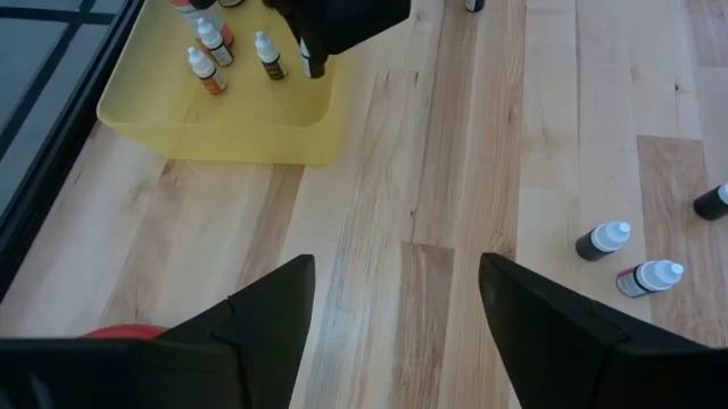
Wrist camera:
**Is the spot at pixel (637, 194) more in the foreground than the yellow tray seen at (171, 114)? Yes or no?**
Yes.

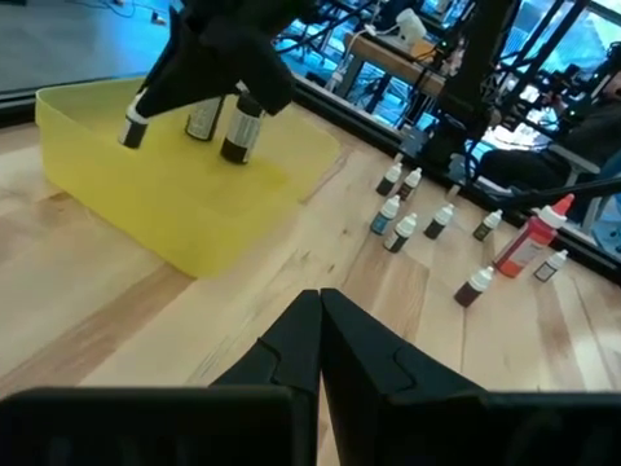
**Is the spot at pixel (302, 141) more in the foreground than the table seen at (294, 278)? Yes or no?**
No.

